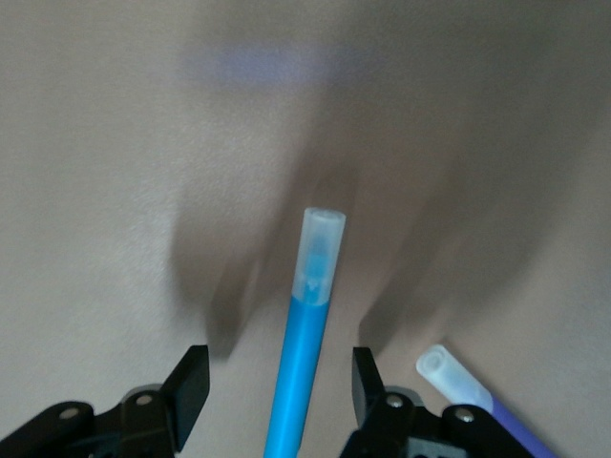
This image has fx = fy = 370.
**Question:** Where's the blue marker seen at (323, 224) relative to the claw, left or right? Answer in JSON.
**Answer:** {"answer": "right"}

